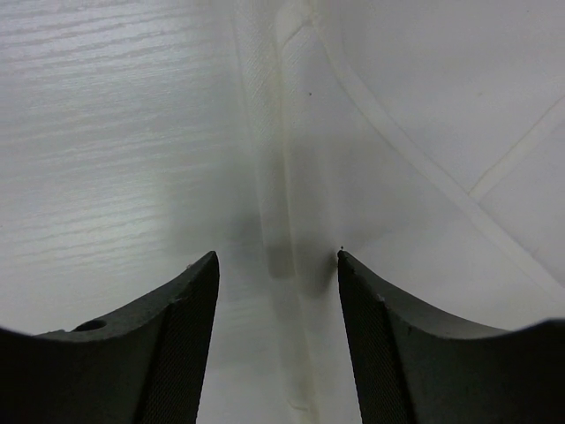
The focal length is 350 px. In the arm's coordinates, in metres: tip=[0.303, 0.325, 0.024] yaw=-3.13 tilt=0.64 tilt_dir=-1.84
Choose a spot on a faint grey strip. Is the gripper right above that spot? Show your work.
Faint grey strip: pixel (281, 252)
Where the gripper would land: (270, 250)
Offset right in the picture ≈ 0.005 m
Offset up in the picture ≈ -0.002 m
Picture right, in the arm's axes = (cos(yaw), sin(yaw)) = (cos(-3.13), sin(-3.13)) = (-1.000, -0.012)
Picture up, in the arm's axes = (-sin(yaw), cos(yaw)) = (0.012, -1.000)
Move = offset right * picture right + offset up * picture up = 0.005 * (-1.000, -0.012) + (-0.002) * (0.012, -1.000) = (-0.005, 0.002) m
Goal = tip + move = (0.303, 0.325) + (-0.005, 0.002) = (0.298, 0.327) m
Length of the move = sqrt((-0.005)^2 + 0.002^2) = 0.005 m
Lined up (within 0.02 m)? 0.005 < 0.02, so yes
